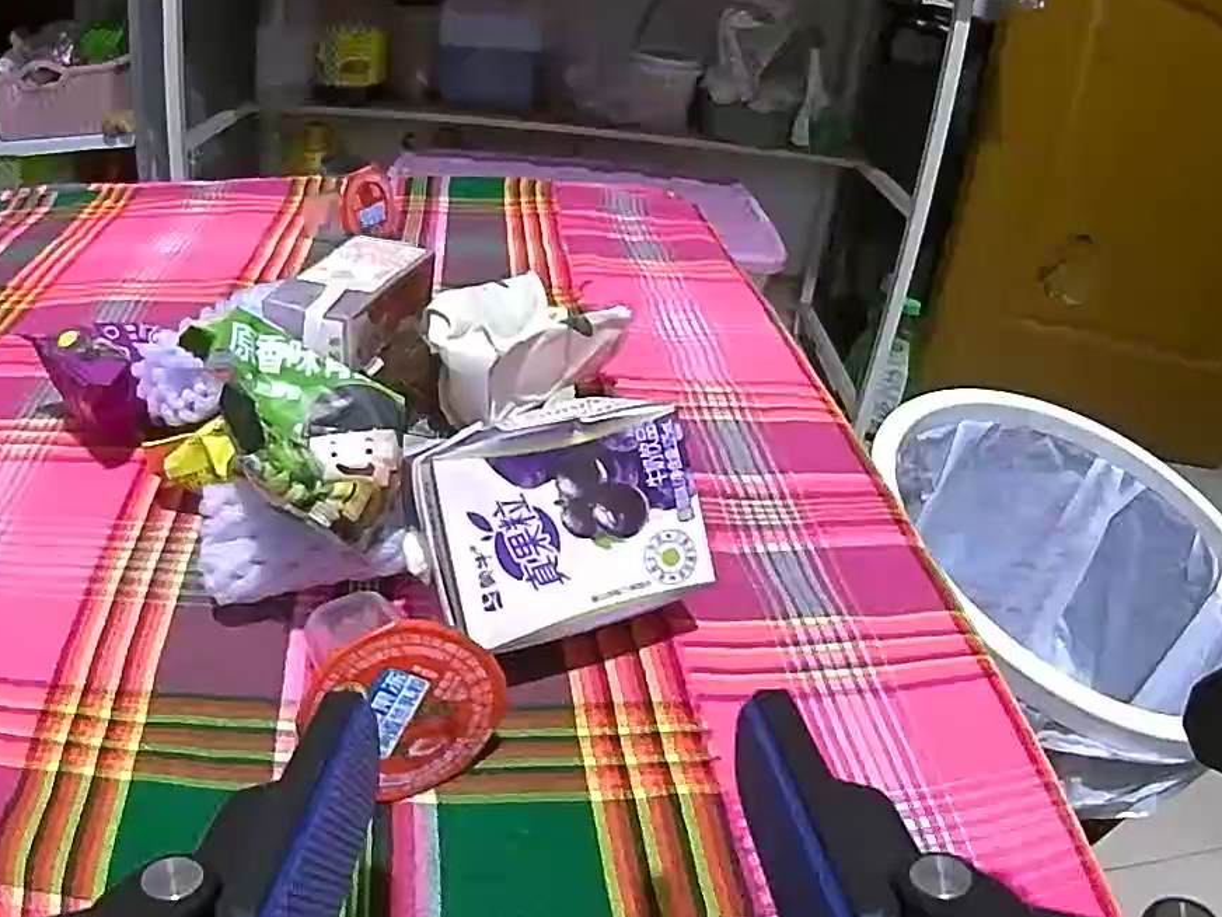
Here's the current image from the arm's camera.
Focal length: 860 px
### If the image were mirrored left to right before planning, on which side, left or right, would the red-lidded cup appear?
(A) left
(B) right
B

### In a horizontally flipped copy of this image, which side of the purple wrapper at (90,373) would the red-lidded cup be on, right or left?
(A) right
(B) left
B

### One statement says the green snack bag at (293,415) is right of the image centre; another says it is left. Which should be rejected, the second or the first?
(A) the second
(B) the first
B

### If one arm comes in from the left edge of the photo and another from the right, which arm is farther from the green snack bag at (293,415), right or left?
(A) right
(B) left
A

